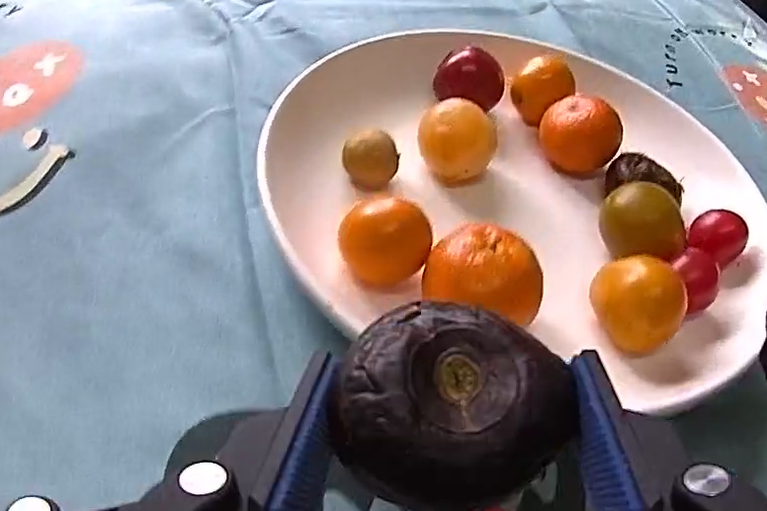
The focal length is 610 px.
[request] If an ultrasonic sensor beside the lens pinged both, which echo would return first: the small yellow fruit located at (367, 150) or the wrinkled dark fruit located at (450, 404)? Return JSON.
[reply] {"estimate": "the wrinkled dark fruit"}
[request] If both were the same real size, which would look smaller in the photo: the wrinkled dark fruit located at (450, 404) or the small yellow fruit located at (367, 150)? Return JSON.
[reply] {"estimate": "the small yellow fruit"}
